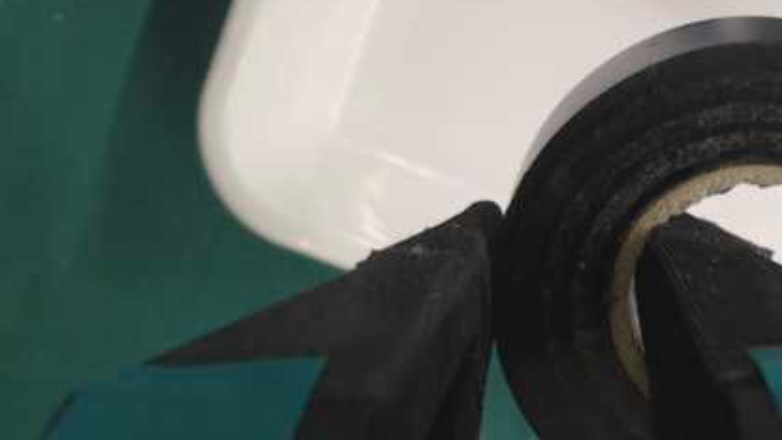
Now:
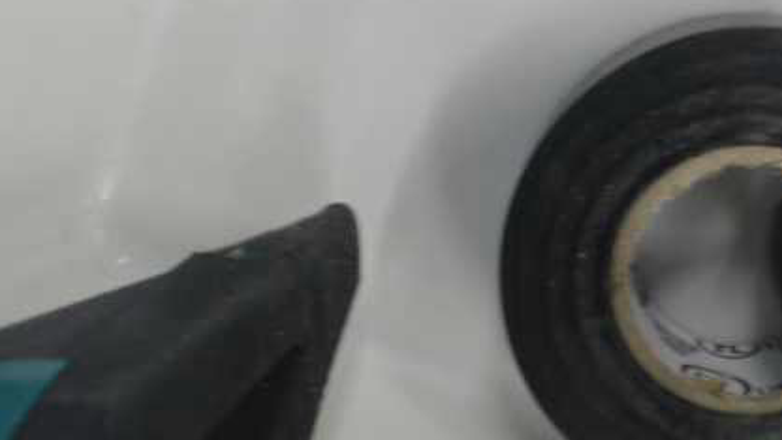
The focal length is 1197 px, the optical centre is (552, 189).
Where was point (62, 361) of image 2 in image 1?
on the gripper
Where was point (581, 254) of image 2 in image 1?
moved
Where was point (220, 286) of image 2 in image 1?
on the gripper
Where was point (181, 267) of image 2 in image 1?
on the gripper
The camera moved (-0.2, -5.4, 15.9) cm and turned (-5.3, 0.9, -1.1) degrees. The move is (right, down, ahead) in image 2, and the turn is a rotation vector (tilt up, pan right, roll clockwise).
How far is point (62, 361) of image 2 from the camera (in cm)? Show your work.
In image 1: it moves with the camera, so can't triangulate
Depth ≈ 10.2 cm
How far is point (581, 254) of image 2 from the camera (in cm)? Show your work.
In image 1: it moved, so can't triangulate
Depth ≈ 15.7 cm
